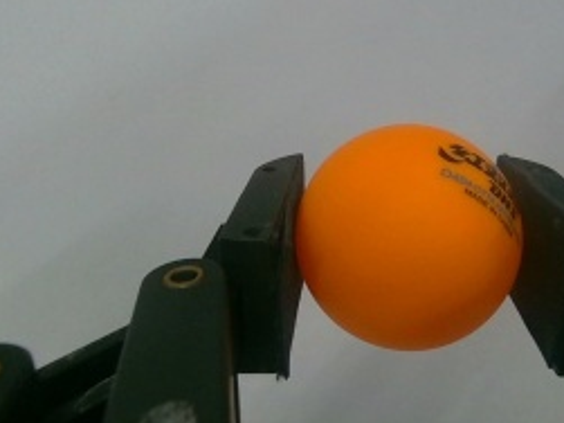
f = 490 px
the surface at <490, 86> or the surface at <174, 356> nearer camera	The surface at <174, 356>.
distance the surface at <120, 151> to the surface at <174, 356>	16.3 centimetres.
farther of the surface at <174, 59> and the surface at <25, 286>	The surface at <174, 59>.
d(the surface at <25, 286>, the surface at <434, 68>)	19.6 centimetres.
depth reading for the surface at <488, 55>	23.4 centimetres.
